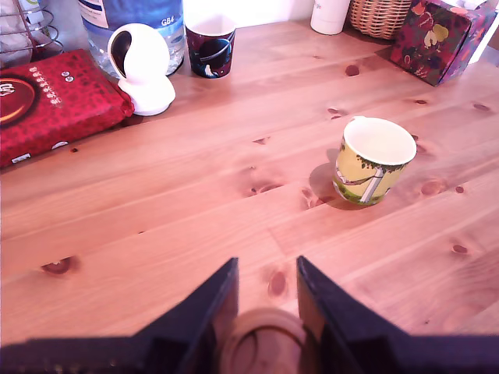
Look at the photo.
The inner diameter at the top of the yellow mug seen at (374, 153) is 7.8 cm.
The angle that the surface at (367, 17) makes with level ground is 82°.
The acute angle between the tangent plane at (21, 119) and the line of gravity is 86°.
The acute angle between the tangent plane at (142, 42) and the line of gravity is 42°.
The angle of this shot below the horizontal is 49°.
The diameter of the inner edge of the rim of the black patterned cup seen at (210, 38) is 7.8 cm.
